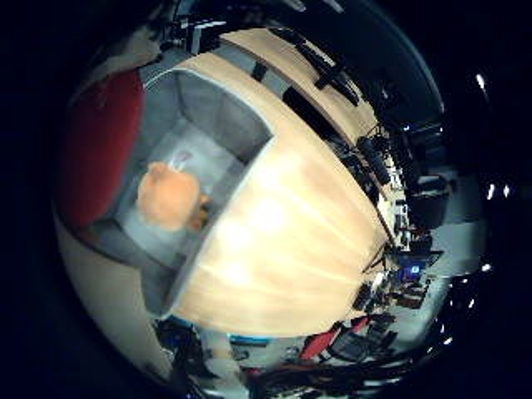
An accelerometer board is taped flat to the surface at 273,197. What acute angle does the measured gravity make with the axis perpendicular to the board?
about 0°
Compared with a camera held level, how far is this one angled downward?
about 69°
